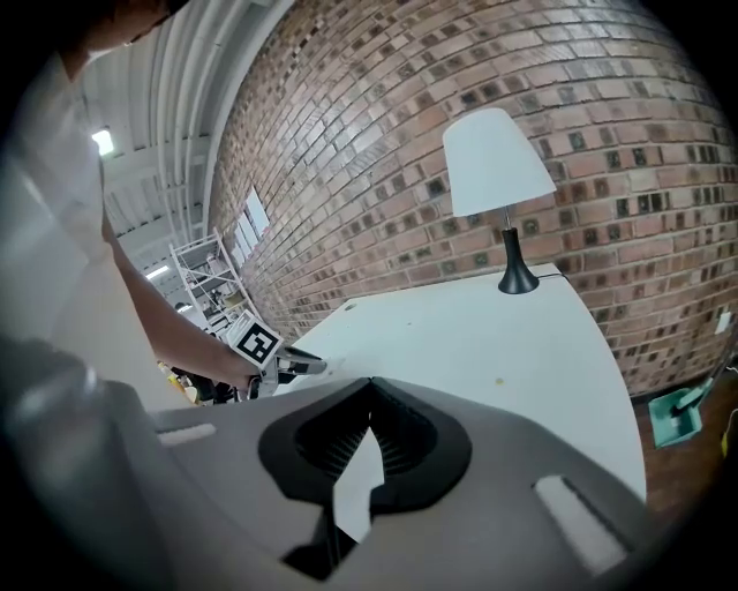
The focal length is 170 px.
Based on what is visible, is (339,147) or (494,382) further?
(339,147)

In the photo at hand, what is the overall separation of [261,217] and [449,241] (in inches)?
45.60

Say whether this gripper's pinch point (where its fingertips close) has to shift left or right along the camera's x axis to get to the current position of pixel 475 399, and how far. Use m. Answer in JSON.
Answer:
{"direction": "right", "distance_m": 0.138}

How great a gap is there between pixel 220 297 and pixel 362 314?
7.543ft

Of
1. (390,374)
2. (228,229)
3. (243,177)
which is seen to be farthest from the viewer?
(228,229)

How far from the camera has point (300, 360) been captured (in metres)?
0.31

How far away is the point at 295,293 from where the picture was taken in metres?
1.19

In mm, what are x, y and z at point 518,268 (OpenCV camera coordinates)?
(325, -56, 315)

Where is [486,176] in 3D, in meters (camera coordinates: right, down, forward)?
(0.190, -0.194, 0.225)

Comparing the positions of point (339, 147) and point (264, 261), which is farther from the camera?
point (264, 261)

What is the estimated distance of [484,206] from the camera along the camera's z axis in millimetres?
243

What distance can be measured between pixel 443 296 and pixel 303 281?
851 millimetres

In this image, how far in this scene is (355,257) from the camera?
72.6 centimetres

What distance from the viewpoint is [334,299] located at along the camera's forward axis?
3.101ft

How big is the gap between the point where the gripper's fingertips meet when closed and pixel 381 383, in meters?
0.02

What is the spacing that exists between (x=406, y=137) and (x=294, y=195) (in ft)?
1.93

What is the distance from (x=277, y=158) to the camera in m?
0.69

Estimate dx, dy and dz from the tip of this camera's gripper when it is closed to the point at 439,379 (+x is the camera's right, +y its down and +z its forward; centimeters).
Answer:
(11.0, 7.4, 12.9)

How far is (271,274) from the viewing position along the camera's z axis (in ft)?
4.21

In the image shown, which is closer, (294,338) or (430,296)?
(430,296)

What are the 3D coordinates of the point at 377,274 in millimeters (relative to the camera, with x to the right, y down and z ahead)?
(28, -79, 701)

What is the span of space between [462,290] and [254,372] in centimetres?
51.5

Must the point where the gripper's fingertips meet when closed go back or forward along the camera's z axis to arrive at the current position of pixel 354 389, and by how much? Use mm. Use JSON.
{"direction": "back", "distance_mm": 18}

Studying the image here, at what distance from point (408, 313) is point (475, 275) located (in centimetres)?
24.4

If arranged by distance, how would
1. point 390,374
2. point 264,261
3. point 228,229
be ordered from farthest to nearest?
point 228,229 → point 264,261 → point 390,374

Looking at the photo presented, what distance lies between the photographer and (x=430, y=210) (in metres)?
0.47

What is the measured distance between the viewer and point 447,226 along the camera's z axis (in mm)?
470
